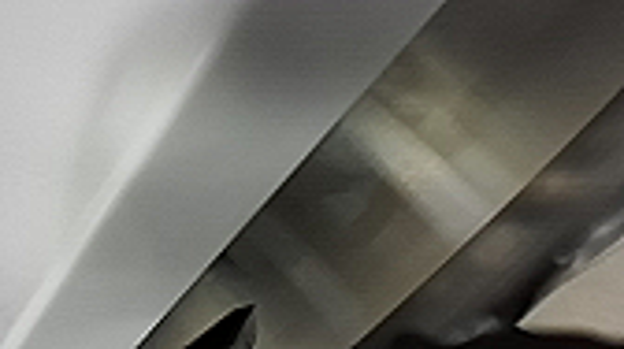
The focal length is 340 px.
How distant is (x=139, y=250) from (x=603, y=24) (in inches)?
8.57

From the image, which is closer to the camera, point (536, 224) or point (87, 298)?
point (87, 298)

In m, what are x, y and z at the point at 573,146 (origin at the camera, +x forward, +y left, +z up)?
(0.164, -0.128, 0.014)

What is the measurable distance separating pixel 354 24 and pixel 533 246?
16.0cm

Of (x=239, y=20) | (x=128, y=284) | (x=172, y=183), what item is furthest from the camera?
(x=128, y=284)

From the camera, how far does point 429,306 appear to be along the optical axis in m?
0.192

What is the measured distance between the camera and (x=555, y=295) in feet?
0.648

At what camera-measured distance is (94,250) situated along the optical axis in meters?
0.117

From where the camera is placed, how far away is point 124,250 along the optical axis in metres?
0.121

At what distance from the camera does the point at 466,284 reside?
187mm

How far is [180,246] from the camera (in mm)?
131

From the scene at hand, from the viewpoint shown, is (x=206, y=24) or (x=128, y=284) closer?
(x=206, y=24)

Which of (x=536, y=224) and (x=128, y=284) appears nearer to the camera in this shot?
(x=128, y=284)

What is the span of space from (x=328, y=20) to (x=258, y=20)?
0.020 meters

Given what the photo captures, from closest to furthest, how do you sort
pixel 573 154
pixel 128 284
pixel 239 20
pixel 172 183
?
pixel 239 20
pixel 172 183
pixel 128 284
pixel 573 154

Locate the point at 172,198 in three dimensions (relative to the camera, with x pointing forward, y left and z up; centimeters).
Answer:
(11.4, 4.7, -0.8)

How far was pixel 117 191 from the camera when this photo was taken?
4.24 inches

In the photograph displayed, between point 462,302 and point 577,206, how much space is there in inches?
3.08

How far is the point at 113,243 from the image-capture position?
11.8cm

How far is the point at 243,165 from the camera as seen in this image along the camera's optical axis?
0.383 ft

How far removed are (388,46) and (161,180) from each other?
0.085m

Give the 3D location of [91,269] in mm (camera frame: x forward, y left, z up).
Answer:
(122, 81, -35)
